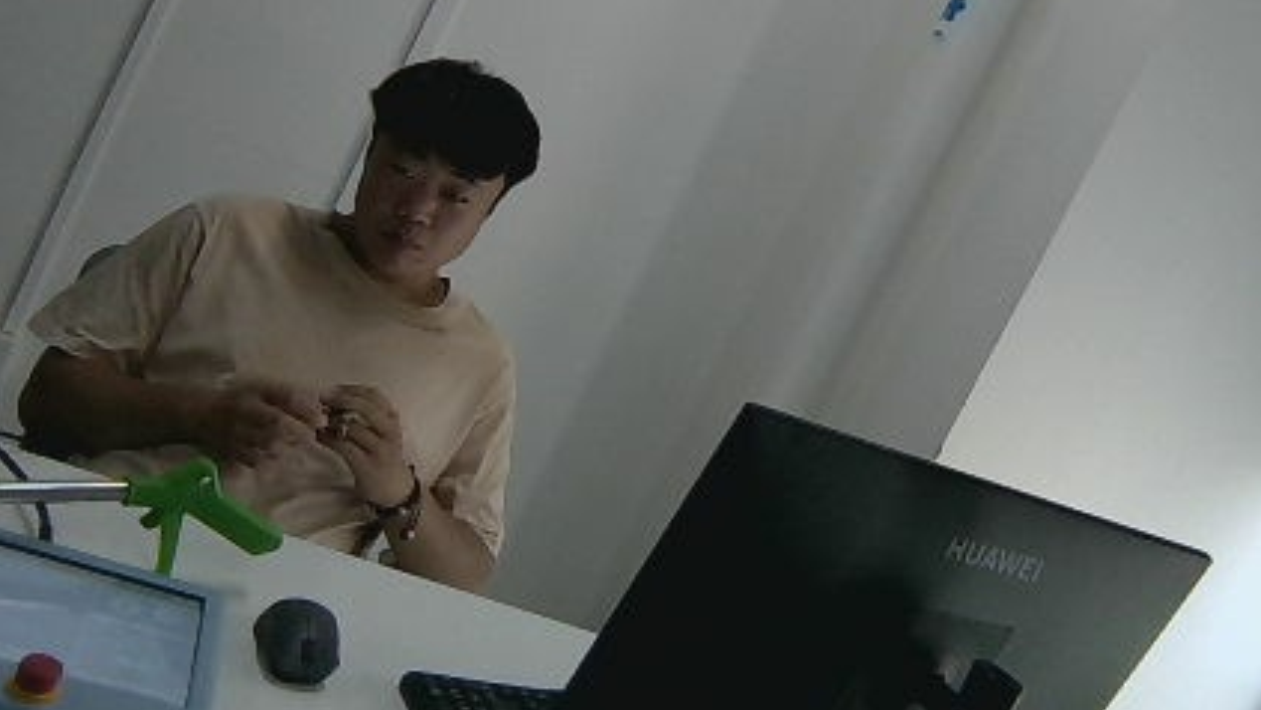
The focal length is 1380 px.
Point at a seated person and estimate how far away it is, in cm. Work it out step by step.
Position in the image: (326, 365)
Edges: (84, 269), (494, 329)
Apparent size = √((494 − 84)² + (329 − 269)²) = 414 px
True size ≈ 50.0 cm
Depth = focal length × true size / apparent size = 1380 × 50.0 / 414 = 166.7 cm
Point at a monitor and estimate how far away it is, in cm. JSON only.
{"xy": [821, 645], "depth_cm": 96.4}
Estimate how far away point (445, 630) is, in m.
1.379
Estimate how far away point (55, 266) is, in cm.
243.8
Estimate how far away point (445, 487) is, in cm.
176.9
